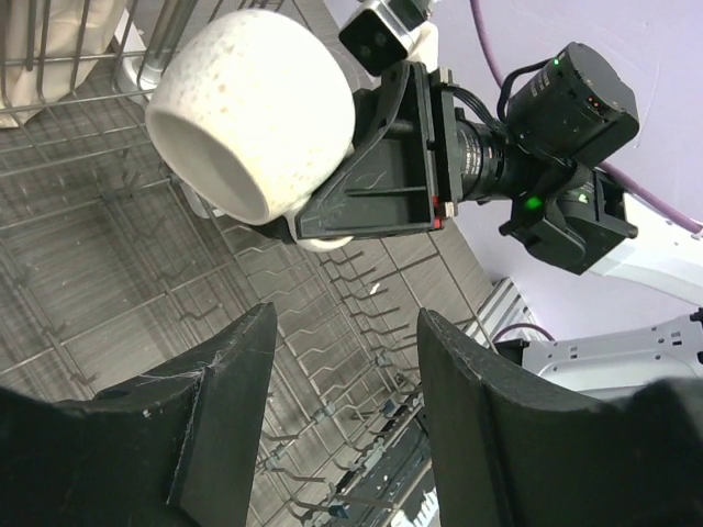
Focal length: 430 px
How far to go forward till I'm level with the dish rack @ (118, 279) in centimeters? approximately 17.7 centimetres
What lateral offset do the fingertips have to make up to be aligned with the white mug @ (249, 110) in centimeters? left by 4.1 centimetres
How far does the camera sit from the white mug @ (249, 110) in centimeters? approximately 18.2 centimetres
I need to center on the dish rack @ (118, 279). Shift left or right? left
